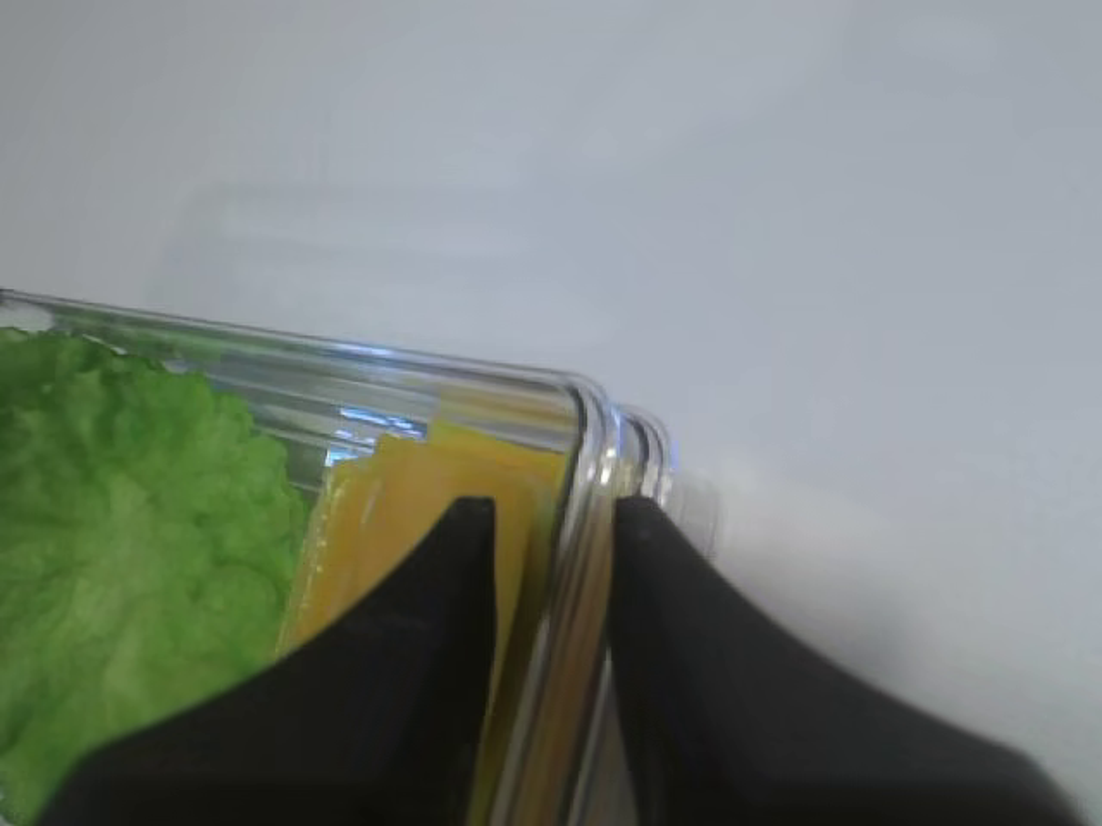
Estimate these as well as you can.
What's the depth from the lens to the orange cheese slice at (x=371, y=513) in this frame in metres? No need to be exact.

0.18

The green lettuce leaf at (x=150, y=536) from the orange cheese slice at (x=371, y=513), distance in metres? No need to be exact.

0.07

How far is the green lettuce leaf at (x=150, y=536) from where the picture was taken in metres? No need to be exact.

0.22

